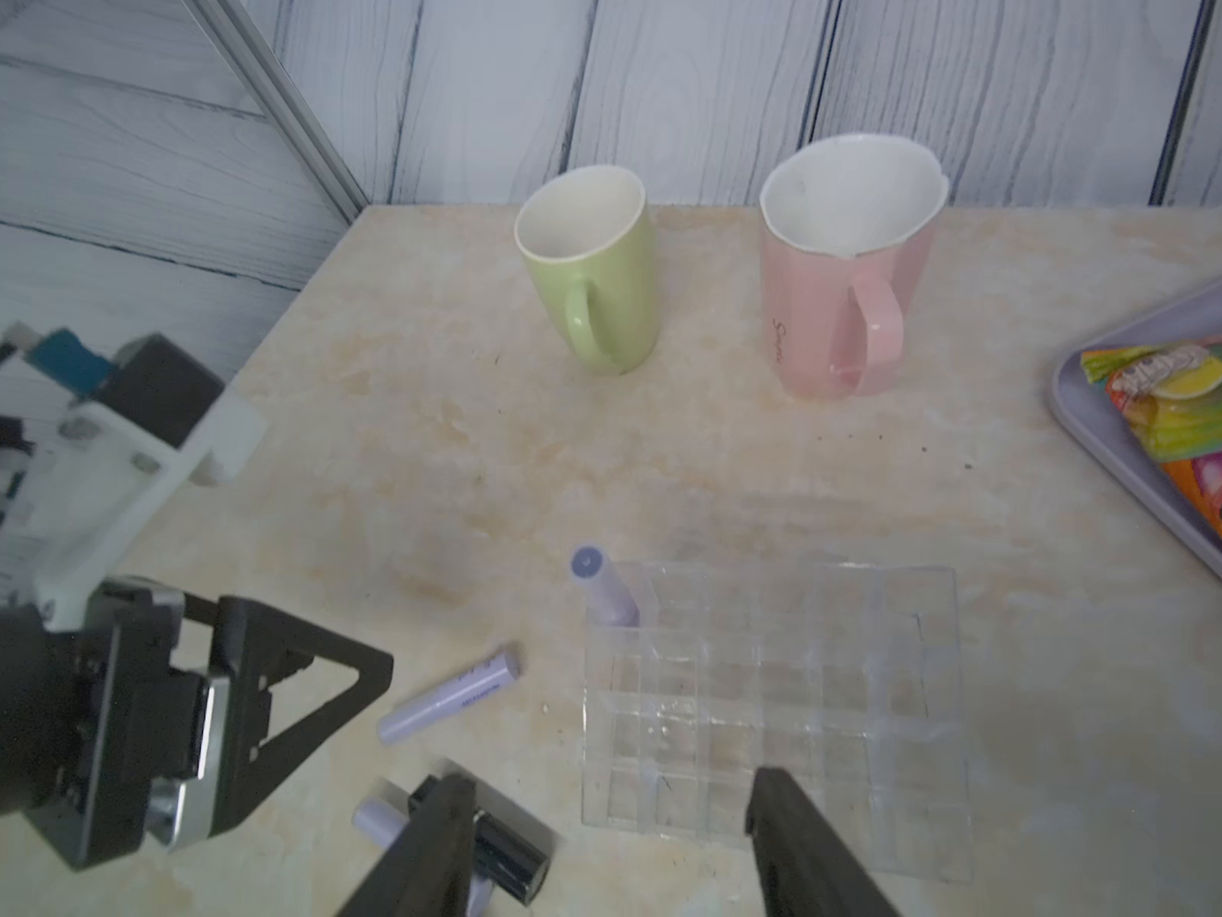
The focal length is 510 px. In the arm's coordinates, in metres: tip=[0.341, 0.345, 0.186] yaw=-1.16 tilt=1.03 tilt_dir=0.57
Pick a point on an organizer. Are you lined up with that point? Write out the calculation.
Organizer: pixel (772, 689)
Going straight down, the gripper lands at: (707, 808)
Error right in the picture: about 0.036 m
Error up in the picture: about 0.047 m
Picture right, in the arm's axes = (cos(yaw), sin(yaw)) = (cos(-1.16), sin(-1.16)) = (0.399, -0.917)
Picture up, in the arm's axes = (-sin(yaw), cos(yaw)) = (0.917, 0.399)
Move = error right * picture right + error up * picture up = 0.036 * (0.399, -0.917) + 0.047 * (0.917, 0.399) = (0.057, -0.014) m
Goal = tip + move = (0.341, 0.345) + (0.057, -0.014) = (0.398, 0.331) m
Distance to move = sqrt(0.057^2 + (-0.014)^2) = 0.059 m
Lined up (within 0.02 m)? 0.059 >= 0.02, so no
